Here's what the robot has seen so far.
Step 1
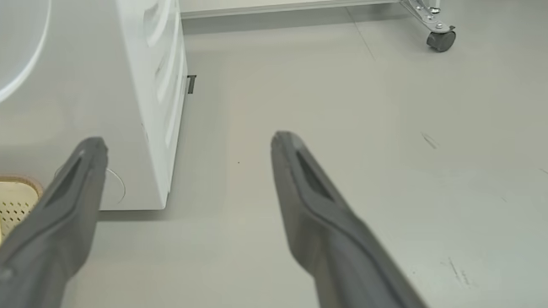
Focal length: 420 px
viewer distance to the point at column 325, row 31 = 1137 mm
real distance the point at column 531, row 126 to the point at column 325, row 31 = 507 mm
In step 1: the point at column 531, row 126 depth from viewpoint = 851 mm
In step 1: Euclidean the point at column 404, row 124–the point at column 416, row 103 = 79 mm
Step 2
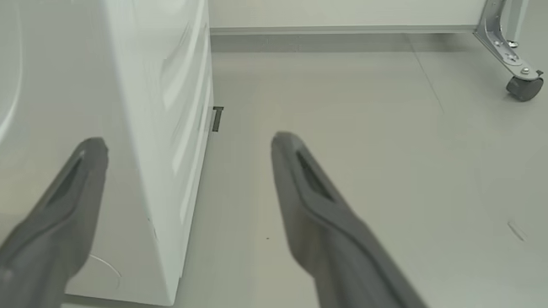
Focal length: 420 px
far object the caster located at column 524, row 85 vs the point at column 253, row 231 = The caster located at column 524, row 85
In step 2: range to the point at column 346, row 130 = 814 mm
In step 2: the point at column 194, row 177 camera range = 631 mm
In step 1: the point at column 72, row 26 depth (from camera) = 421 mm
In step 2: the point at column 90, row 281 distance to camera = 483 mm
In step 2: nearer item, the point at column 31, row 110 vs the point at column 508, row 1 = The point at column 31, row 110
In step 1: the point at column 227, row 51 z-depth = 1066 mm
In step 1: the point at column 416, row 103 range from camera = 901 mm
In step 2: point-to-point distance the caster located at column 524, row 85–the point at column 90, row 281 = 831 mm
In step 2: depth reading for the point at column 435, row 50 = 1031 mm
